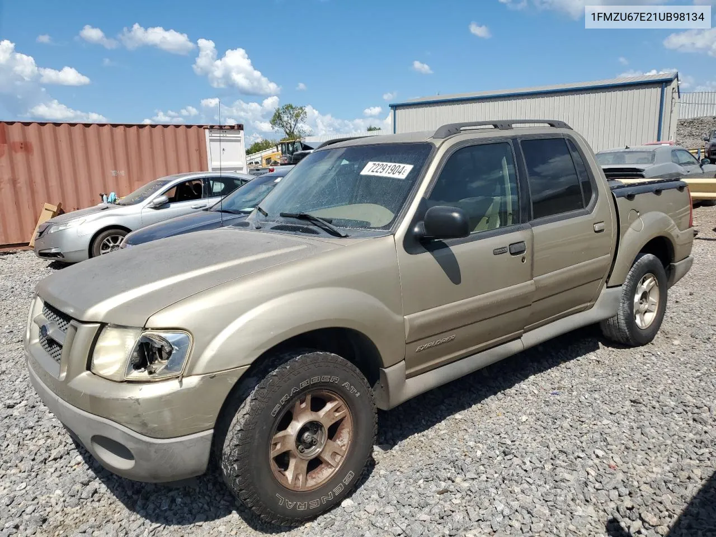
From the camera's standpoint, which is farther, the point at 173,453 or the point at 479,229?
the point at 479,229

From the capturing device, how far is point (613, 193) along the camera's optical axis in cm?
423

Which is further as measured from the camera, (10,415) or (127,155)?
(127,155)

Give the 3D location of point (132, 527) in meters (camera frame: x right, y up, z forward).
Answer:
(-1.12, -1.29, 2.59)

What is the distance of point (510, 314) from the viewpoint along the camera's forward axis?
3.41 m

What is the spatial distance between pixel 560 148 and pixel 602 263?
3.14ft

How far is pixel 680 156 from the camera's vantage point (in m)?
14.1

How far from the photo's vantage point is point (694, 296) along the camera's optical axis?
6207mm

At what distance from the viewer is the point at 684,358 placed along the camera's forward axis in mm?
4379

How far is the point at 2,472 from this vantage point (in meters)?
3.06

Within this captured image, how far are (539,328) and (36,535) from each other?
3.25 m

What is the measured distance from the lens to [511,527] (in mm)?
2488

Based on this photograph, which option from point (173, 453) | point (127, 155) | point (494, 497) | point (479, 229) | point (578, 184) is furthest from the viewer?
point (127, 155)

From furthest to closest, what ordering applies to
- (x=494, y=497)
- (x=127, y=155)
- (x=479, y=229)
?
(x=127, y=155) > (x=479, y=229) > (x=494, y=497)

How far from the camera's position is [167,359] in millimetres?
2172

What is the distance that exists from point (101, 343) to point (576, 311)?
3.34 m

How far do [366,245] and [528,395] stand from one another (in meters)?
1.95

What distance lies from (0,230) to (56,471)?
1144 cm

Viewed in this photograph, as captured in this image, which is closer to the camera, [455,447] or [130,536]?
[130,536]

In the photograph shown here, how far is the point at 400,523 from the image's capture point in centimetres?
255

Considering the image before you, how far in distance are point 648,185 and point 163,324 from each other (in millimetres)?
4301

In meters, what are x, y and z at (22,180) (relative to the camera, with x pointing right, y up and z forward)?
(-7.86, 2.05, 12.20)

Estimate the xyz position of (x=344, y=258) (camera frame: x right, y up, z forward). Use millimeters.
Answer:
(-70, 53, 2641)
